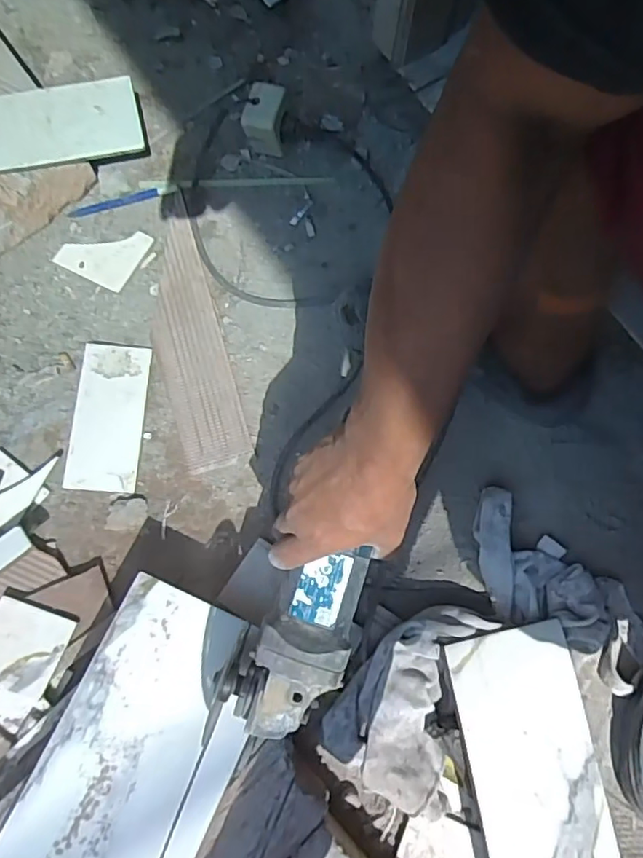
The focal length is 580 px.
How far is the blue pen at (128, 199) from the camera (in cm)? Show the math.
Edge pixels: (68, 215), (176, 186)
True size across the line of sight ≈ 13.6 cm
Size in pixels = √((176 − 68)² + (215 − 186)²) = 112 px
Distance = focal length × true size / size in pixels = 580 × 13.6 / 112 = 70.4 cm
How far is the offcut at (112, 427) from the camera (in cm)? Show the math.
Edge pixels: (118, 345), (97, 492)
True size across the line of sight ≈ 16.3 cm
Size in pixels = √((118 − 97)² + (492 − 345)²) = 148 px
Distance = focal length × true size / size in pixels = 580 × 16.3 / 148 = 63.9 cm
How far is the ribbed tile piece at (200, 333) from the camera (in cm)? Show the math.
Edge pixels: (170, 219), (235, 464)
True size across the line of sight ≈ 28.8 cm
Size in pixels = √((235 − 170)² + (464 − 219)²) = 253 px
Distance = focal length × true size / size in pixels = 580 × 28.8 / 253 = 66.0 cm
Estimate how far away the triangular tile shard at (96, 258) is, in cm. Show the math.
Edge pixels: (52, 258), (145, 258)
True size across the line of sight ≈ 11.0 cm
Size in pixels = 145 − 52 = 93 px
Distance = focal length × true size / size in pixels = 580 × 11.0 / 93 = 68.6 cm
